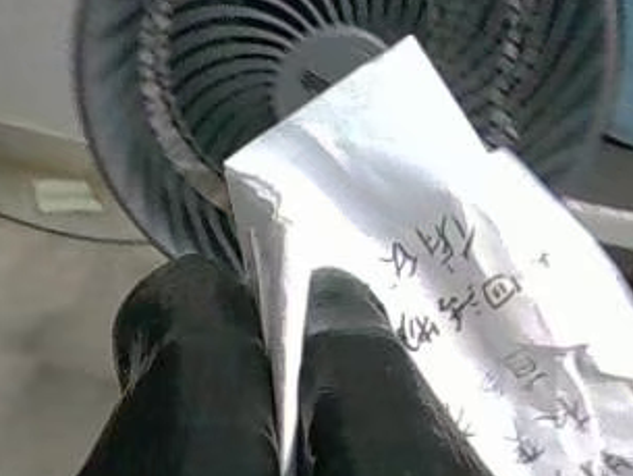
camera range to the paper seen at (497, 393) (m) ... 0.107
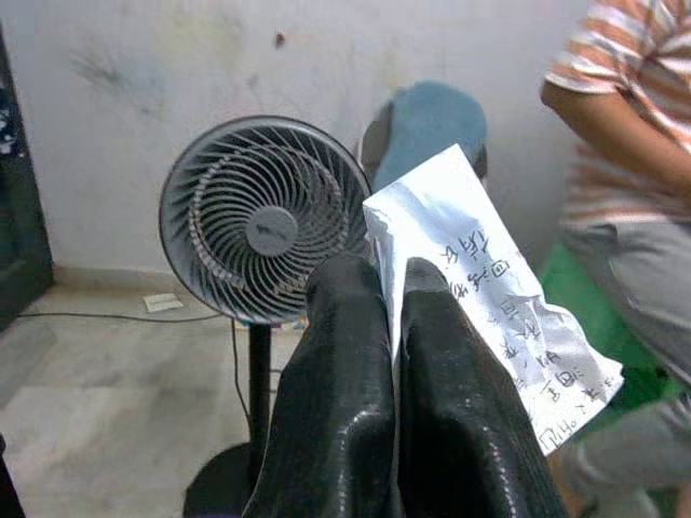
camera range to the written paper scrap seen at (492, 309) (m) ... 0.110
